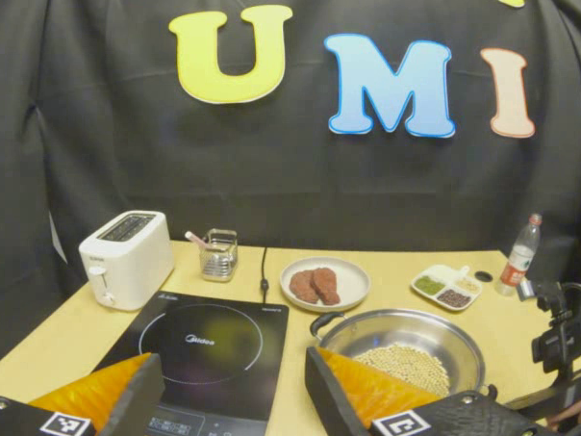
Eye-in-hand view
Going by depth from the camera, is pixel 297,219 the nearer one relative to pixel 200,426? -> no
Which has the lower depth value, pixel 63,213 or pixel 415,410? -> pixel 415,410
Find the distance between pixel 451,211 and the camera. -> about 90.0 centimeters
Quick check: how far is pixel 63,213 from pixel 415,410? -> about 125.0 centimeters
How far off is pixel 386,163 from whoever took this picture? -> about 85.4 centimeters
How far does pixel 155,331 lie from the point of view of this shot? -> about 48.5 centimeters
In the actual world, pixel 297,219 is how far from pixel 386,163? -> about 32.8 centimeters
